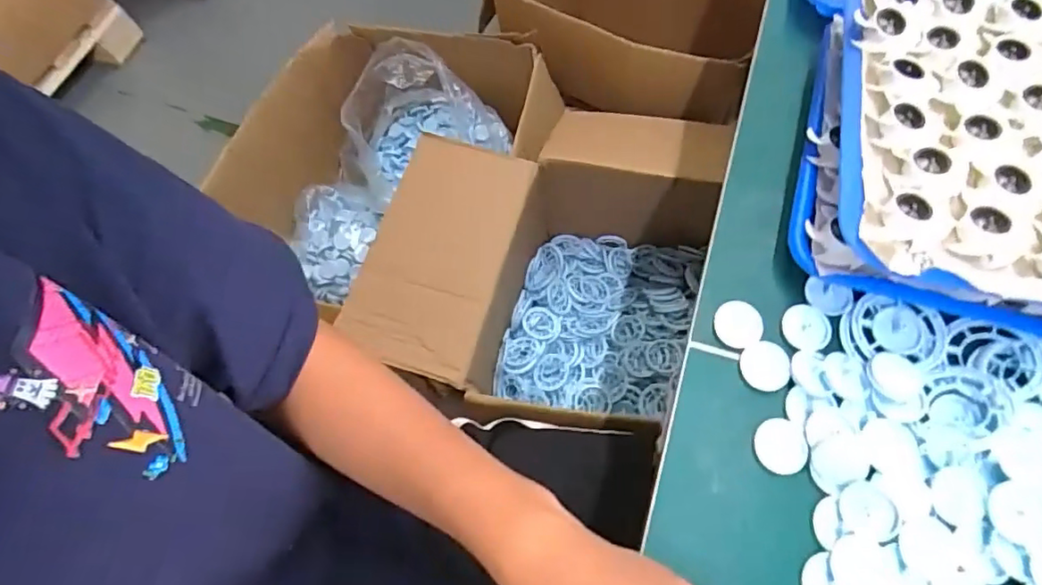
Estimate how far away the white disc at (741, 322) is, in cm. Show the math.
Endpoints: (739, 300), (739, 351)
Actual size ≈ 3.5 cm
Size in the image = 351 − 300 = 51 px
Focal length ≈ 580 px
Distance = focal length × actual size ÷ size in the image = 580 × 3.5 ÷ 51 = 39.8 cm
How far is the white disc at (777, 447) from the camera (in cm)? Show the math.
Endpoints: (781, 418), (781, 476)
Actual size ≈ 3.6 cm
Size in the image = 476 − 418 = 58 px
Distance = focal length × actual size ÷ size in the image = 580 × 3.6 ÷ 58 = 36.0 cm
